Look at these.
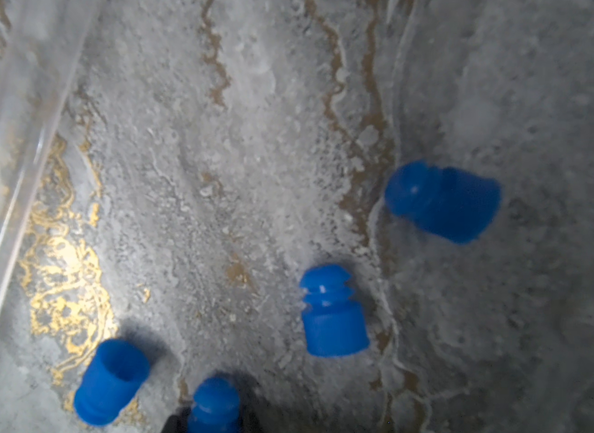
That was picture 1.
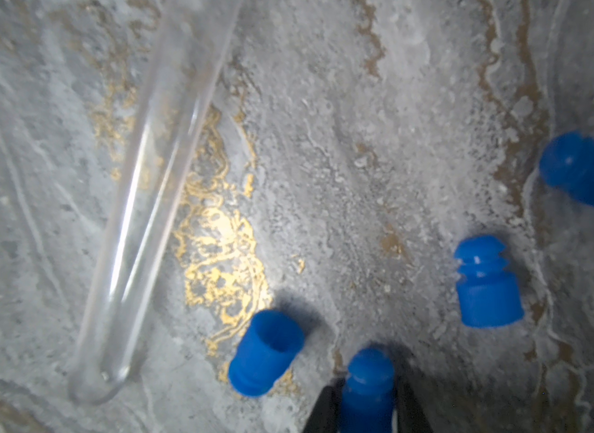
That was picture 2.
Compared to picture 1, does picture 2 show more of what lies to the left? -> Yes.
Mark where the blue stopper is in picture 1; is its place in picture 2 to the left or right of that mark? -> Right.
